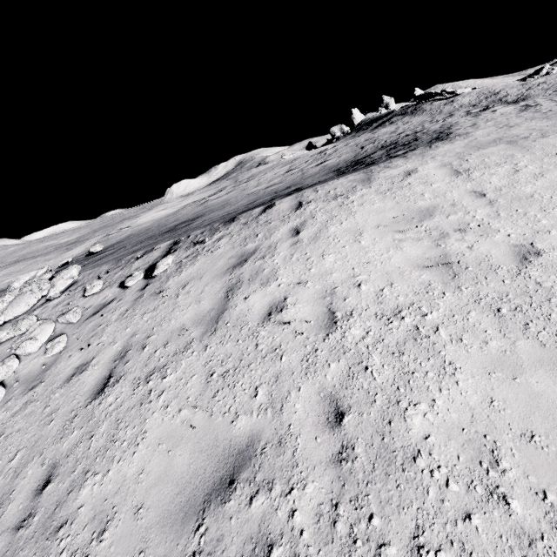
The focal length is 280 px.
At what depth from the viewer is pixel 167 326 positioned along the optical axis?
5539mm

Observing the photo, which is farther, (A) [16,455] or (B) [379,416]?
(A) [16,455]

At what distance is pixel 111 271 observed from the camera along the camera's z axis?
8.73 m

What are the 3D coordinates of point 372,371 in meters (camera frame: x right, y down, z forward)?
(1.17, 1.16, 3.48)

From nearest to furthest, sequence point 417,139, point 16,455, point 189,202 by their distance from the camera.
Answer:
point 16,455 < point 417,139 < point 189,202

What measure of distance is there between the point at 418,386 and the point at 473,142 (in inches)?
386

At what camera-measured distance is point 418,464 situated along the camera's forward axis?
8.68 feet

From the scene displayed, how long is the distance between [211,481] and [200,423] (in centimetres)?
74

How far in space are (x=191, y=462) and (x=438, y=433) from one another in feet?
9.17

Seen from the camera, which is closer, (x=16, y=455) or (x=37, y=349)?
(x=16, y=455)

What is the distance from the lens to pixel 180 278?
686 cm

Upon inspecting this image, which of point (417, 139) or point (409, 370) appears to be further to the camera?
point (417, 139)

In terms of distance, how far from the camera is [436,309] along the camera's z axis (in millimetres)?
4004

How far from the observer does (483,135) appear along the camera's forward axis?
1001 centimetres

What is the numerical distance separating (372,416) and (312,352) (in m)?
1.14

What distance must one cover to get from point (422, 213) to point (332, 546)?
583cm

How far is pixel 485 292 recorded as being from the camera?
4.00 meters

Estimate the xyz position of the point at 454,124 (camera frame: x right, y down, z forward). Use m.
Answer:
(9.32, -8.13, 14.73)

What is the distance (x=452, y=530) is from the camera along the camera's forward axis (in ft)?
7.40

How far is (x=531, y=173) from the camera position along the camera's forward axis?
250 inches

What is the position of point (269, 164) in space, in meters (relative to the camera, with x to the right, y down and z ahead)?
(-0.95, -11.86, 29.08)

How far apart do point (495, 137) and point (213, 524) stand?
40.7ft

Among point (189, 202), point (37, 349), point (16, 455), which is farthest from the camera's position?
point (189, 202)
